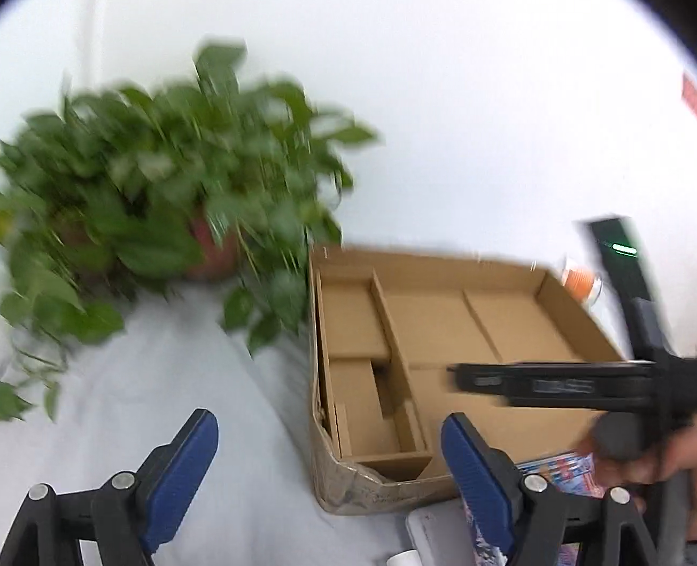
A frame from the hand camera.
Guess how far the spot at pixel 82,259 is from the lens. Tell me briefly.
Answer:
The distance between the lens and the spot at pixel 82,259 is 31.4 cm.
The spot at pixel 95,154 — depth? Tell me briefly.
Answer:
The spot at pixel 95,154 sits 28.6 cm from the camera.
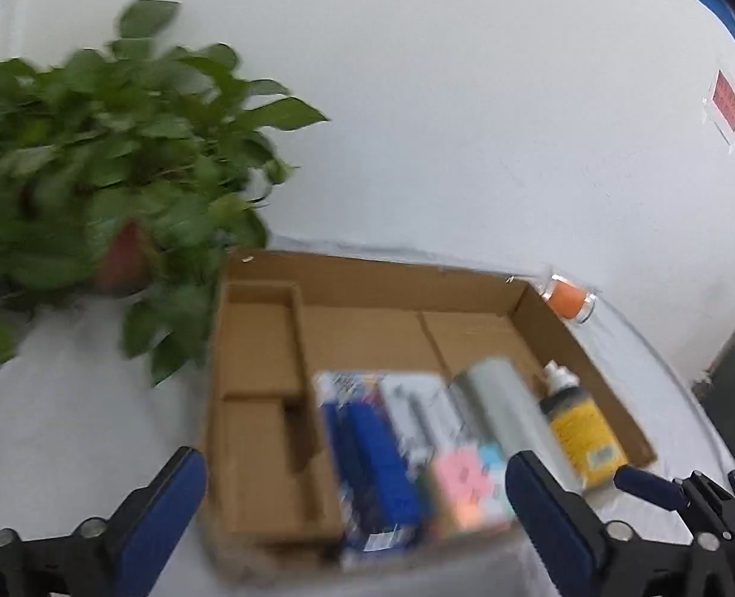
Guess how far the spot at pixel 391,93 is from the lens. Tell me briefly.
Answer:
The distance between the lens and the spot at pixel 391,93 is 48.0 cm.
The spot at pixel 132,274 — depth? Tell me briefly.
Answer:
The spot at pixel 132,274 sits 36.4 cm from the camera.
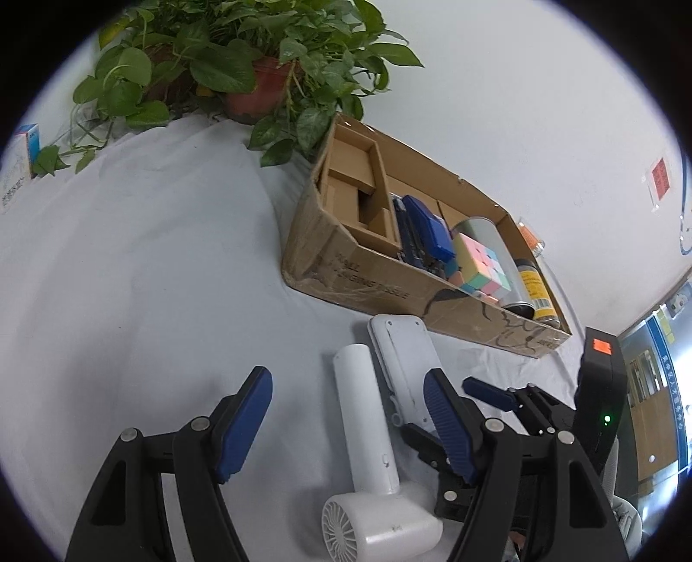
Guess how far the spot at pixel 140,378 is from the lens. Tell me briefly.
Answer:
The distance between the lens and the spot at pixel 140,378 is 12.9 cm.
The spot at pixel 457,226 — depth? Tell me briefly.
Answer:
The spot at pixel 457,226 sits 34.4 cm from the camera.
